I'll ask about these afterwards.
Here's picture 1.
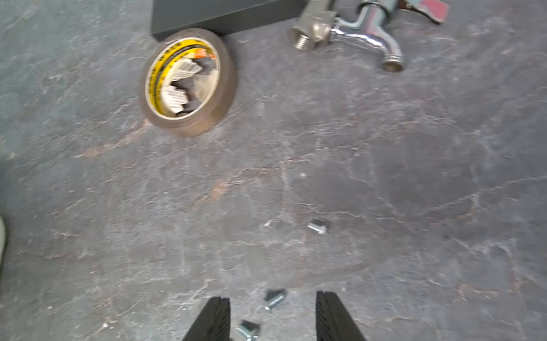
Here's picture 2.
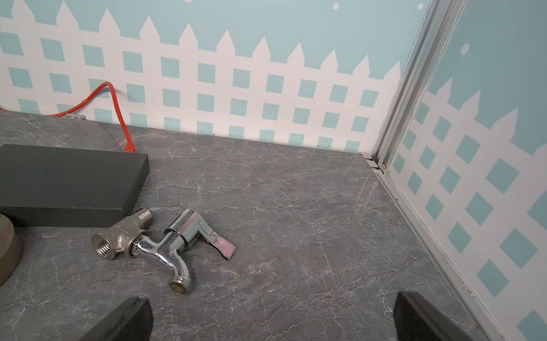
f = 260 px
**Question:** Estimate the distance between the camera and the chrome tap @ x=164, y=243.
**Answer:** 24.5cm

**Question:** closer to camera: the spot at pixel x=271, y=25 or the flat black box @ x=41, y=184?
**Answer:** the flat black box @ x=41, y=184

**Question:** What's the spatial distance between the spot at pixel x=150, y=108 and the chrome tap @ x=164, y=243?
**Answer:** 31.5cm

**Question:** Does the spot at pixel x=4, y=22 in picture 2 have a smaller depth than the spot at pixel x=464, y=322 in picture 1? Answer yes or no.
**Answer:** no

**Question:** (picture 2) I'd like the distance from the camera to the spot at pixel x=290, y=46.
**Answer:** 44.7cm

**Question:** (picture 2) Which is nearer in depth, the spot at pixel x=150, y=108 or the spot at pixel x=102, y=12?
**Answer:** the spot at pixel x=102, y=12

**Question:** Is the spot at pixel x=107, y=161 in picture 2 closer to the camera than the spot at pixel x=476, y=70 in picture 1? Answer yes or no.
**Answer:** no

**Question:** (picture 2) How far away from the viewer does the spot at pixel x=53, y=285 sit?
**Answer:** 21.9cm

